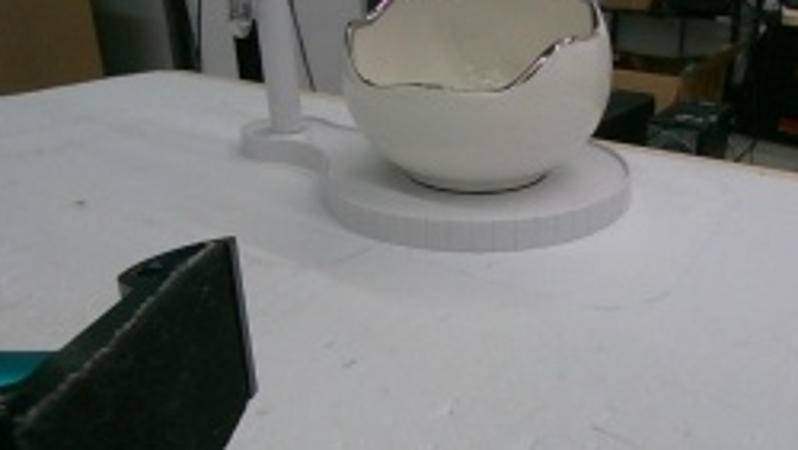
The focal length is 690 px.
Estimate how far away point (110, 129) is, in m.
0.49
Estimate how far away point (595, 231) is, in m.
0.33
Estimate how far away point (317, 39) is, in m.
2.40
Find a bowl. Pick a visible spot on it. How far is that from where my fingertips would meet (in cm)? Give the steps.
Where the fingertips would meet: pixel (558, 288), depth ≈ 11.2 cm
Bowl: pixel (477, 52), depth ≈ 38.7 cm
Ahead = object depth - fingertip depth = 38.7 - 11.2 = 27.5 cm
Right of the fingertips ≈ -2.3 cm
Down from the fingertips ≈ -11.1 cm
Distance = sqrt(ahead^2 + right^2 + down^2) = sqrt(27.5^2 + (-2.3)^2 + (-11.1)^2) = 29.7 cm
